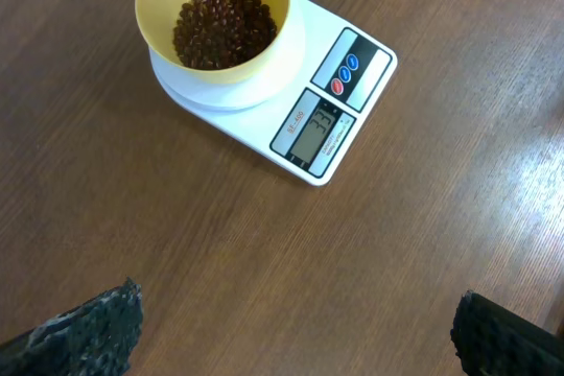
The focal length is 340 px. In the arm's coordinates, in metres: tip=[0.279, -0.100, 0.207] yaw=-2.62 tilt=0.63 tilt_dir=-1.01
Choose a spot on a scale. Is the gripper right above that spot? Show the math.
Scale: at (295, 111)
Where the gripper would land: (307, 266)
Gap right in the picture: about -0.012 m
Gap up in the picture: about 0.141 m
Picture right, in the arm's axes = (cos(yaw), sin(yaw)) = (cos(-2.62), sin(-2.62)) = (-0.867, -0.498)
Picture up, in the arm's axes = (-sin(yaw), cos(yaw)) = (0.498, -0.867)
Move = gap right * picture right + gap up * picture up = -0.012 * (-0.867, -0.498) + 0.141 * (0.498, -0.867) = (0.081, -0.116) m
Goal = tip + move = (0.279, -0.100) + (0.081, -0.116) = (0.360, -0.216) m
Distance to move = sqrt(0.081^2 + (-0.116)^2) = 0.141 m
Lined up (within 0.02 m)? 0.141 >= 0.02, so no
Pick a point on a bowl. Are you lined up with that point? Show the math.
Bowl: at (160, 22)
Where the gripper would land: (307, 266)
Gap right in the picture: about -0.124 m
Gap up in the picture: about 0.200 m
Picture right, in the arm's axes = (cos(yaw), sin(yaw)) = (cos(-2.62), sin(-2.62)) = (-0.867, -0.498)
Picture up, in the arm's axes = (-sin(yaw), cos(yaw)) = (0.498, -0.867)
Move = gap right * picture right + gap up * picture up = -0.124 * (-0.867, -0.498) + 0.200 * (0.498, -0.867) = (0.207, -0.112) m
Goal = tip + move = (0.279, -0.100) + (0.207, -0.112) = (0.486, -0.212) m
Distance to move = sqrt(0.207^2 + (-0.112)^2) = 0.235 m
Lined up (within 0.02 m)? 0.235 >= 0.02, so no
